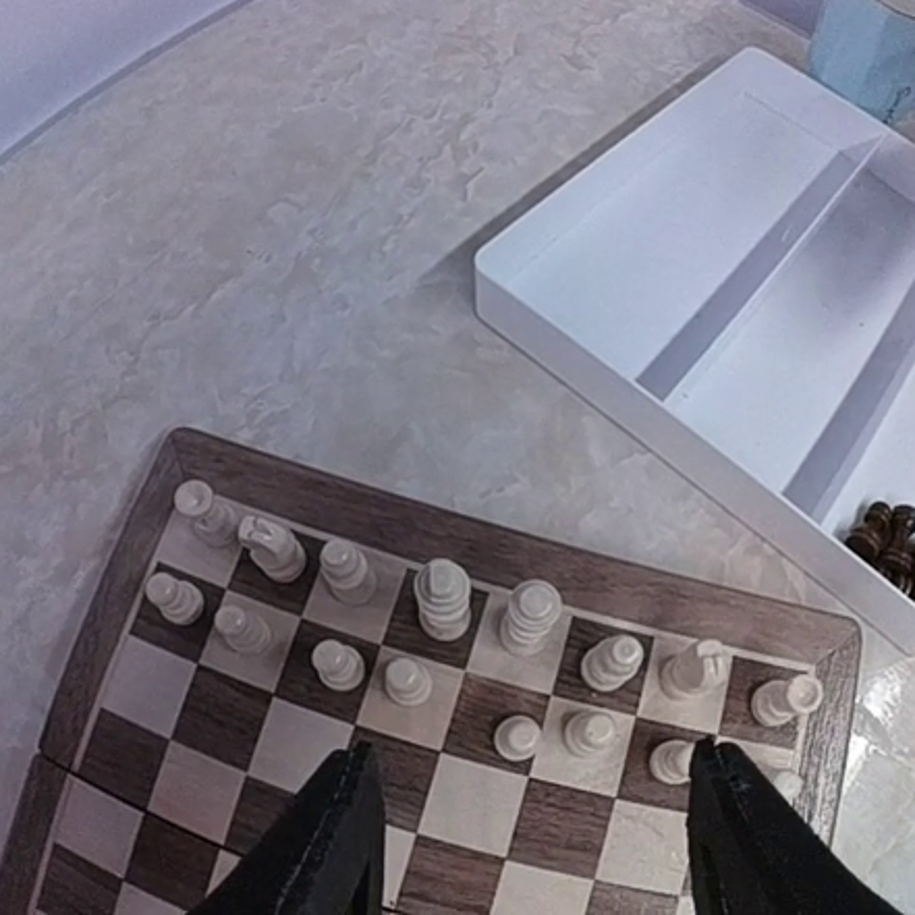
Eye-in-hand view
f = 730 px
Quick one: lateral offset from the jaws to the blue mug at [889, 23] (centimetres)? Digits only. Use signs: + is right.

20.7

Can you confirm the white tray at [737, 204] lies to the right of the end effector? Yes or no?

yes

Sideways distance, fingertips to the board at [179, 743] (centimetres)? Digits only. Count right as positive.

-12.2

Estimate how much forward motion is left before the fingertips come level with the board at [179, 743]. Give it in centimetres. Digits only.

8.6

